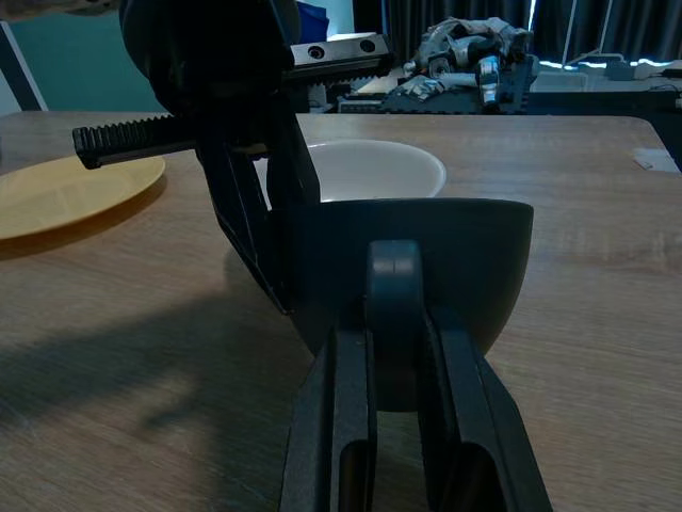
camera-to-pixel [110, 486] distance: 17 cm.
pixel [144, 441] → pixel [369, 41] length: 19 cm.
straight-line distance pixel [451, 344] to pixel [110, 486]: 16 cm.
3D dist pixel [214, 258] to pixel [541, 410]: 22 cm.
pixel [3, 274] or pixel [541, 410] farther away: Pixel [3, 274].
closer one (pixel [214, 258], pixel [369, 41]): Pixel [369, 41].
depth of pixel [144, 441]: 18 cm.
